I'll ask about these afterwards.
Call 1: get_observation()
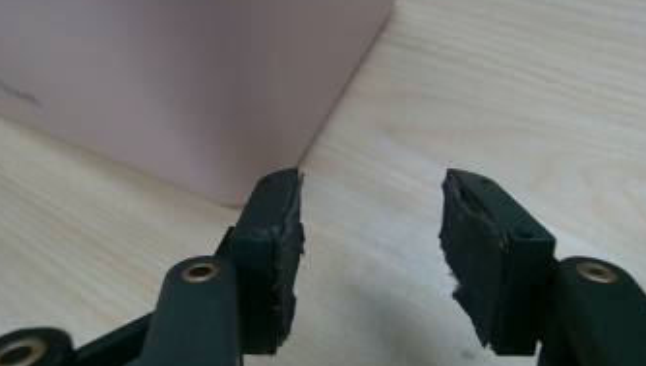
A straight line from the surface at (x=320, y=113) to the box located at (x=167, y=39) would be 0.077 metres long.
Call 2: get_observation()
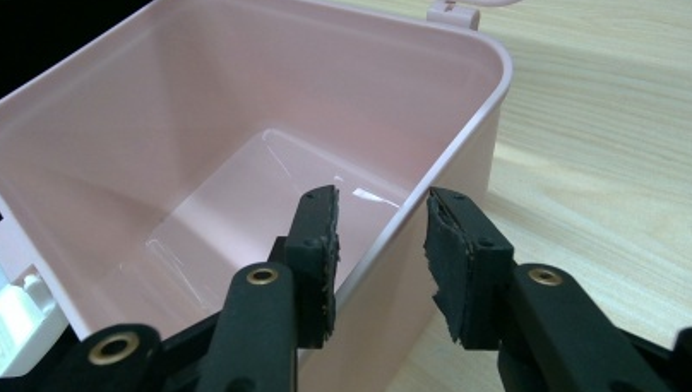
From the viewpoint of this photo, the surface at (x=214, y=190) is 0.296 metres away.
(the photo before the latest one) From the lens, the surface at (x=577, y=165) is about 0.153 metres away.
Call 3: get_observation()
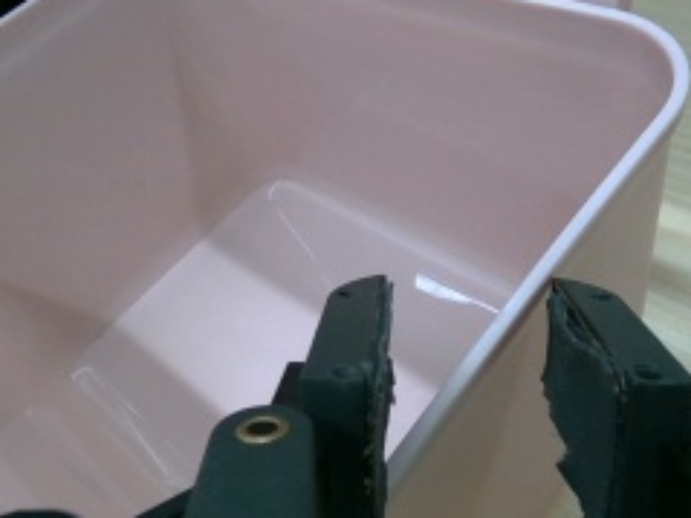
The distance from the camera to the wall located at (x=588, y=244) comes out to 0.105 metres.
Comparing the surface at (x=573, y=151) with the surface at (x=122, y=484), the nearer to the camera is the surface at (x=573, y=151).
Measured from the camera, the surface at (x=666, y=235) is 0.242 metres away.
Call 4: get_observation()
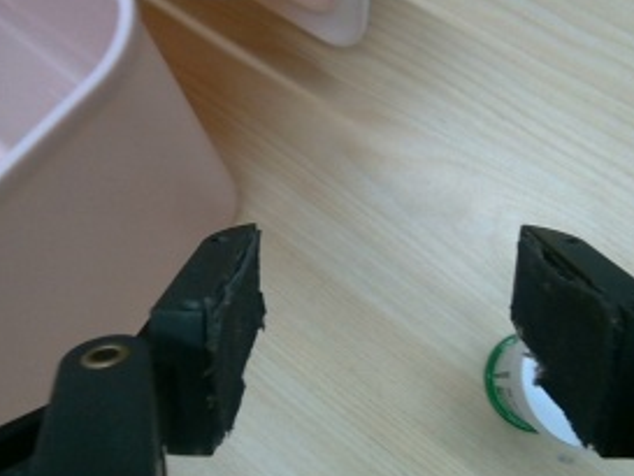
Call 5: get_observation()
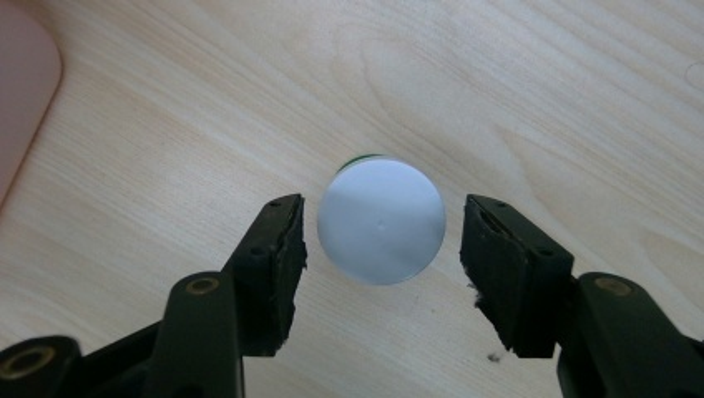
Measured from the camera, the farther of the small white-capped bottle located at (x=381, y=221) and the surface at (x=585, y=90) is the surface at (x=585, y=90).
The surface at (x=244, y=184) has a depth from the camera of 0.165 metres.
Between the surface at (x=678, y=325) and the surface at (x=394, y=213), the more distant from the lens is the surface at (x=678, y=325).
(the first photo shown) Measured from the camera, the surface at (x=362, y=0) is 0.168 metres away.
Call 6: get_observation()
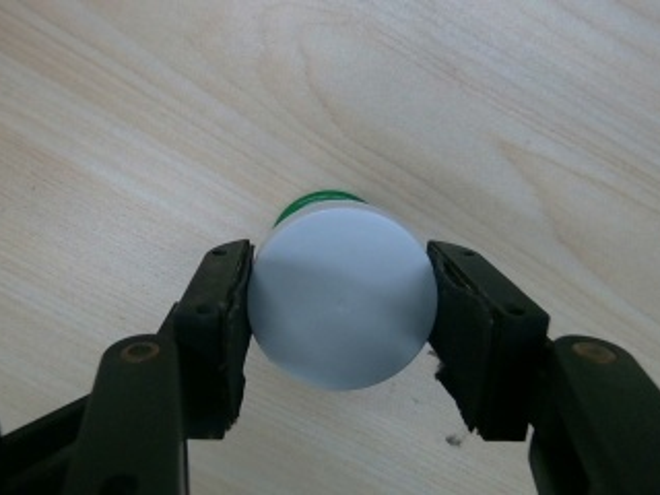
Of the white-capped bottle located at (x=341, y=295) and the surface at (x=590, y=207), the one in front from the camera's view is the white-capped bottle located at (x=341, y=295).
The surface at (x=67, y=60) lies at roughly 0.133 metres from the camera.
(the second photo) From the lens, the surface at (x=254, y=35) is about 0.249 metres away.
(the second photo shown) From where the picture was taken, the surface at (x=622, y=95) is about 0.264 metres away.
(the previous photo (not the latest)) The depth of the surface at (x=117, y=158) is 0.163 metres.
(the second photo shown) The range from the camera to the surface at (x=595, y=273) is 0.201 metres.
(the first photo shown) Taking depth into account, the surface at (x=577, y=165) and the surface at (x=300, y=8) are 0.117 metres apart.
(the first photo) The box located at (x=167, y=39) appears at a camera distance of 0.095 metres.
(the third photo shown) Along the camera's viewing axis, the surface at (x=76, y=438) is 0.269 metres out.
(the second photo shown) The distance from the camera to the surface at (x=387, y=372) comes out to 0.179 metres.
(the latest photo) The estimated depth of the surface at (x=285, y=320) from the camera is 0.090 metres.
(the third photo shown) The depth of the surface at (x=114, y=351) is 0.292 metres.
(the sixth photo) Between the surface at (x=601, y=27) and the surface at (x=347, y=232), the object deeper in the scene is the surface at (x=601, y=27).
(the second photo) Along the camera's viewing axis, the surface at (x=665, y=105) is 0.251 metres out.
